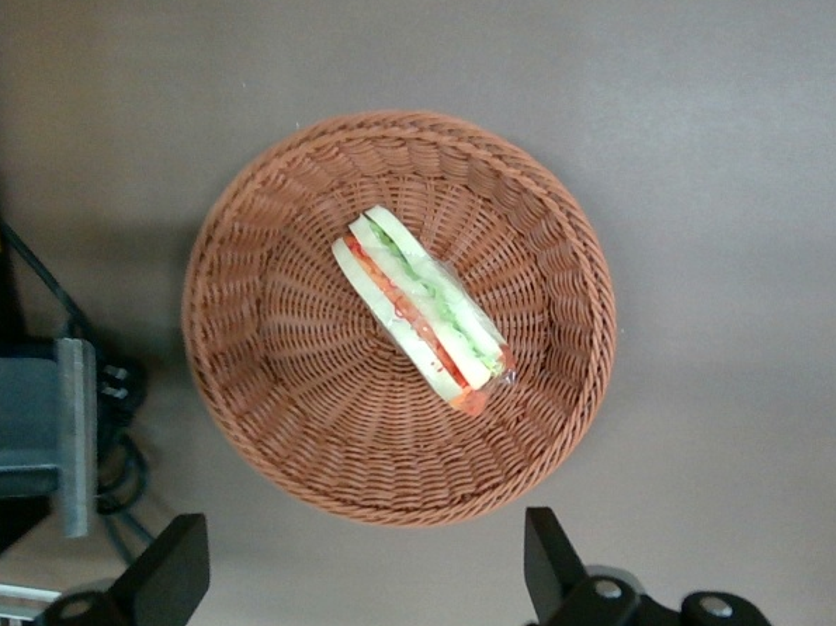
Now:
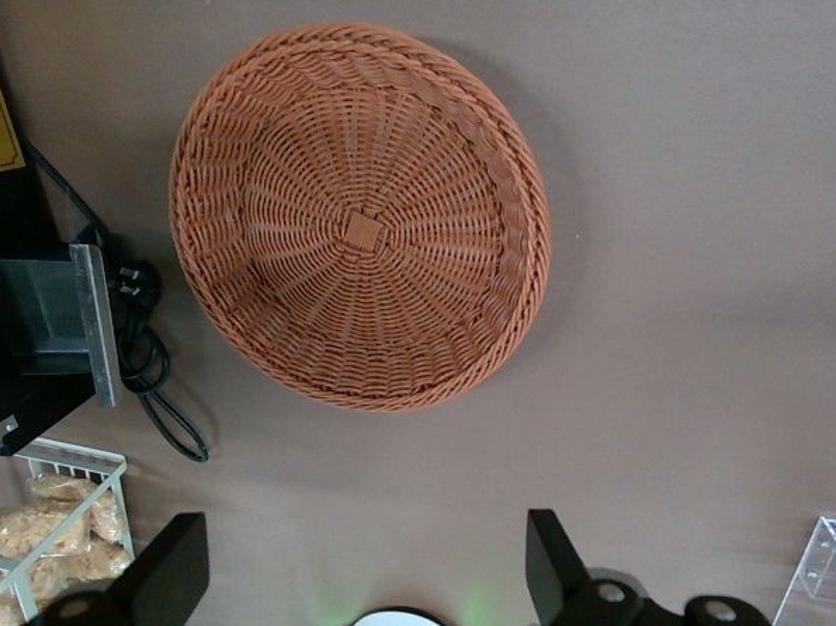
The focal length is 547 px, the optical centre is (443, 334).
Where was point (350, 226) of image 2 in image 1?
hidden
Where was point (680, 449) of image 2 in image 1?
[723, 551]
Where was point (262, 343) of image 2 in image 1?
[275, 451]
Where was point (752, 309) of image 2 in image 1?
[792, 402]
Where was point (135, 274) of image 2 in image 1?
[120, 373]
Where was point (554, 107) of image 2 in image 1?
[604, 203]
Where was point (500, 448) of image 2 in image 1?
hidden
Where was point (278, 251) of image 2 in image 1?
[300, 347]
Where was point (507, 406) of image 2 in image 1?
hidden
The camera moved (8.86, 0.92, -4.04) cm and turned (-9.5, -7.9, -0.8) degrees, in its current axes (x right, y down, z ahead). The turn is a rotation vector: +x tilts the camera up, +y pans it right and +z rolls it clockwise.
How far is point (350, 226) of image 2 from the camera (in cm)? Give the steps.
Same point in image 1: hidden, so can't triangulate
Depth ≈ 43.7 cm
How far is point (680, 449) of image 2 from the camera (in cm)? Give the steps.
Same point in image 1: (723, 551)
Lens distortion: small
With the camera's turn undone = (723, 551) rotated by (9.5, 7.9, 0.8) degrees = (805, 469)
Shift in x = 805 - 680 = 125 px
Pixels from centre = 805 - 443 = 362 px
Depth = (focal length × move right - pixels from centre × move ahead) / shift = (547 × 8.86 - 362 × (-4.04)) / 125 = (4846.42 - (-1462.48)) / 125 = 6308.9 / 125 = 50.5 cm
